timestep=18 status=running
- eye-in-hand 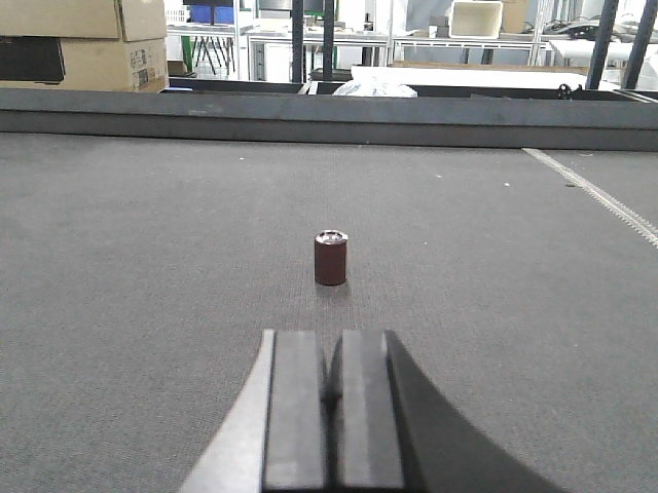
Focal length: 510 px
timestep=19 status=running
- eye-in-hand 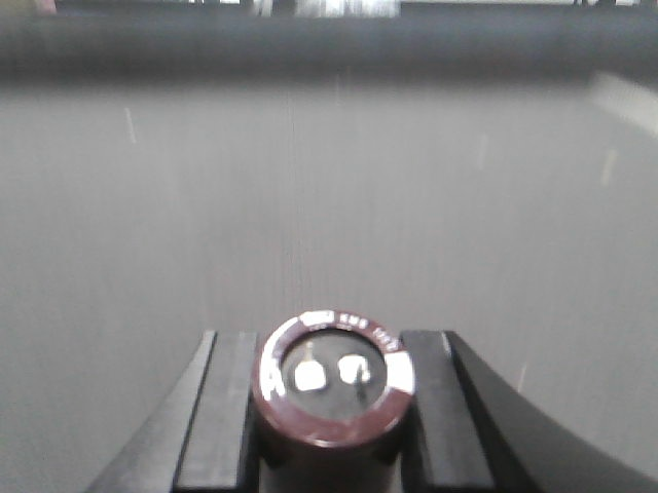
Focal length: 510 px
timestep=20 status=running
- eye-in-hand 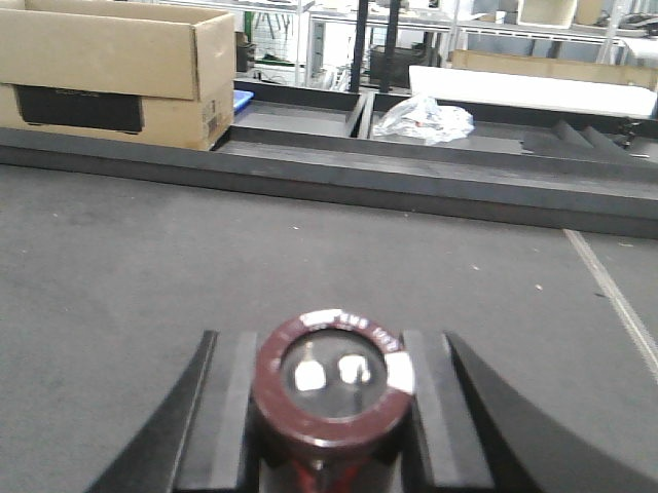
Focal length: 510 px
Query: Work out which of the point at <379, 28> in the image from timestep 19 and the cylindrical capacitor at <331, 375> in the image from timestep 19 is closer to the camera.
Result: The cylindrical capacitor at <331, 375> in the image from timestep 19 is in front.
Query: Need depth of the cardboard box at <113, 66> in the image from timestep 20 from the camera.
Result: Looks like 88.2 cm.
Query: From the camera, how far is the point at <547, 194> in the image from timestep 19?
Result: 36.3 cm or so.
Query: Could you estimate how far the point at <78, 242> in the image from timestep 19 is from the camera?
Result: About 29.2 cm.
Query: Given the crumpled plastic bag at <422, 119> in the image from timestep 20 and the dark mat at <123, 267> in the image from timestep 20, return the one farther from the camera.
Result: The crumpled plastic bag.
